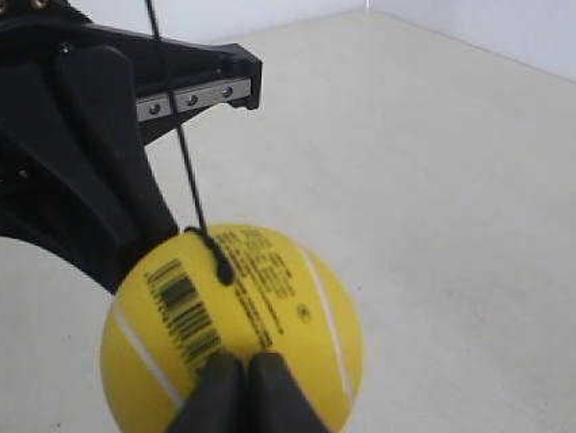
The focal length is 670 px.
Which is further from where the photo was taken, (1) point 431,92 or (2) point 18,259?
(1) point 431,92

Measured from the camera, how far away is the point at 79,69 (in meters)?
0.18

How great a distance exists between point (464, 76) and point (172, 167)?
0.37m

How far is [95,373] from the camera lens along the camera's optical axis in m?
0.39

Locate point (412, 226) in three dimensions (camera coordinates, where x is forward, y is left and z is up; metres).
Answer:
(0.512, -0.094, -0.007)

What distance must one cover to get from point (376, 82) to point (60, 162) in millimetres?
655

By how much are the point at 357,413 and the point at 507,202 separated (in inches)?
9.88

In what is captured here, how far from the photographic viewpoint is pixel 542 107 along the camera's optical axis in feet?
2.27

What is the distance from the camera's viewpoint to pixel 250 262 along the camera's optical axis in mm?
129

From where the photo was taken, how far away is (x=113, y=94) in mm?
183

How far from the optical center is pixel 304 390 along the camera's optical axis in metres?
0.12

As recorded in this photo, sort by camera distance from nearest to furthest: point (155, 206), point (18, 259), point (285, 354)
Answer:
1. point (285, 354)
2. point (155, 206)
3. point (18, 259)

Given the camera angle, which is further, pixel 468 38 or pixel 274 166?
pixel 468 38

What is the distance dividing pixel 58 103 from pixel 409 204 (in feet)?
1.30

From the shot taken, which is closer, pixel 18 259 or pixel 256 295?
pixel 256 295

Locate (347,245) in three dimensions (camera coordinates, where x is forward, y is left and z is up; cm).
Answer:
(49.5, -4.4, -2.1)

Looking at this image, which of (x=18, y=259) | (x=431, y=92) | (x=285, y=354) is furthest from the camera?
(x=431, y=92)

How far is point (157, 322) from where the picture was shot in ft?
0.40

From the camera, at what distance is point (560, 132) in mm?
637

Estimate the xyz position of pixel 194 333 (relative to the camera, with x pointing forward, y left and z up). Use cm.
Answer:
(11.9, 1.7, -2.1)

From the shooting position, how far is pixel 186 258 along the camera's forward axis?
0.421 ft

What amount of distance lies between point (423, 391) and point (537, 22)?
0.52 metres

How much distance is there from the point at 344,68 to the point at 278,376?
2.520ft
